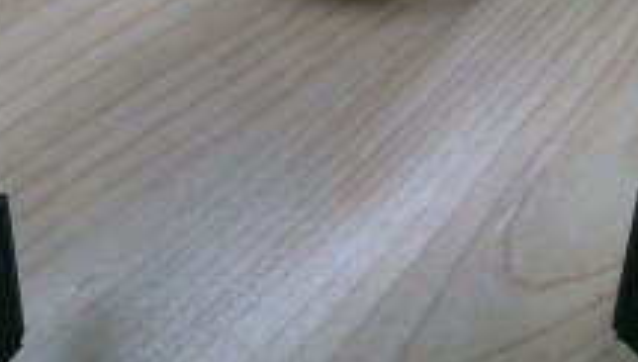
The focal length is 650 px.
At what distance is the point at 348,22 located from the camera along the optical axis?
0.157 meters

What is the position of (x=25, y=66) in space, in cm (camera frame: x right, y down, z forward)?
(-6.9, -2.7, 14.4)

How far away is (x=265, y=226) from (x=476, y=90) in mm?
59

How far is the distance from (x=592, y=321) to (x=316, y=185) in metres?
0.059

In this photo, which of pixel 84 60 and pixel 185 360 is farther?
pixel 84 60

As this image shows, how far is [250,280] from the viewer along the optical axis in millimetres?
125

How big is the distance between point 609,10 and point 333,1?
6.7cm

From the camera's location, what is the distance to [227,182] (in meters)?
0.135

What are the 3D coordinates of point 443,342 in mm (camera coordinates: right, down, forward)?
(23, 30, 123)

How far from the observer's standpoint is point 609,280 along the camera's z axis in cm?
13.2

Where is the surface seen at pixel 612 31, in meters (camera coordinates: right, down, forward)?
(0.069, -0.036, 0.161)

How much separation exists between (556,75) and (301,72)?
0.059 m

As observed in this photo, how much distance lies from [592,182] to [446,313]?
44mm

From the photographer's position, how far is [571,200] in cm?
13.9

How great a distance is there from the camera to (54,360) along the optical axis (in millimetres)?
115

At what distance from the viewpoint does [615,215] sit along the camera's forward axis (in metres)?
0.138

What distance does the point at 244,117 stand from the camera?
0.143m

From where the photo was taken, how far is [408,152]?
0.142 metres

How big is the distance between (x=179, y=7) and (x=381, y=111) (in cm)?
5.6
